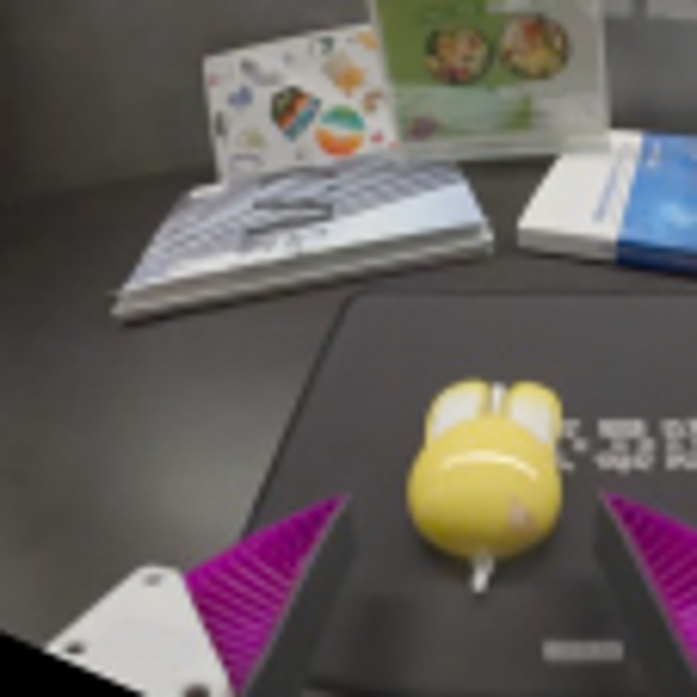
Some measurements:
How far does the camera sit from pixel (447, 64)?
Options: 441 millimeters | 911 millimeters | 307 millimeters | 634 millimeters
441 millimeters
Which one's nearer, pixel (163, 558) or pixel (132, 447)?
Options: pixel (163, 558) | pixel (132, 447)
pixel (163, 558)
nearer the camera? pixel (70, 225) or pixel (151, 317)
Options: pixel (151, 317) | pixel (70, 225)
pixel (151, 317)
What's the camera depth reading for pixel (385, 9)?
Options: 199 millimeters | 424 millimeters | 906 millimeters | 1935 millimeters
424 millimeters
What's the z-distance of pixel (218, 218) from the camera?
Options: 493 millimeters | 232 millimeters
493 millimeters
